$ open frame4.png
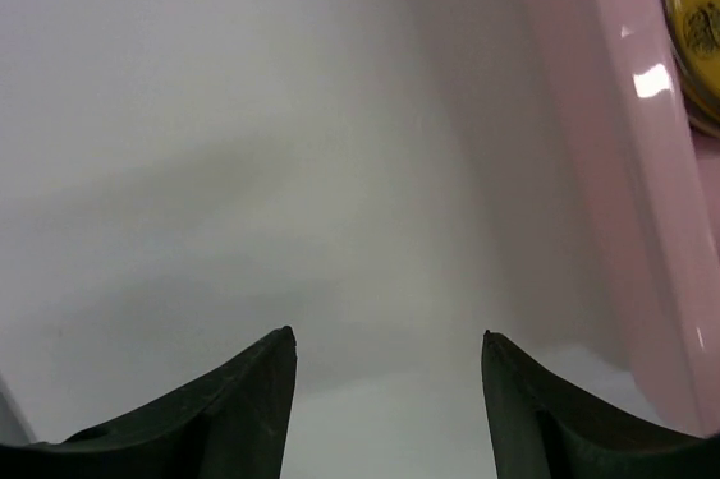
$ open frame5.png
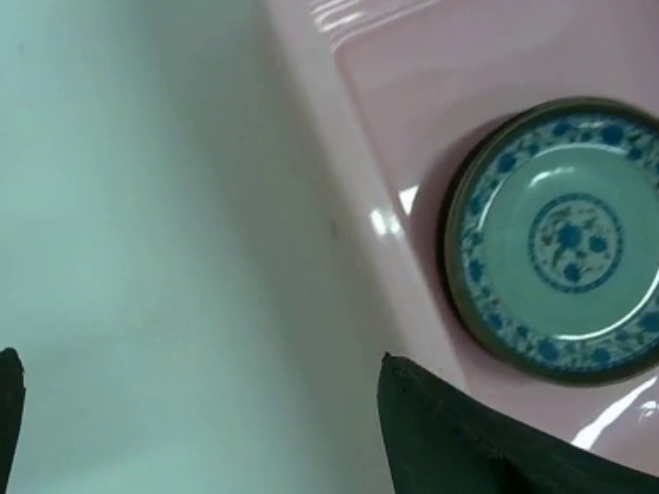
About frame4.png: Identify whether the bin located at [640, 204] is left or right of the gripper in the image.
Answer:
right
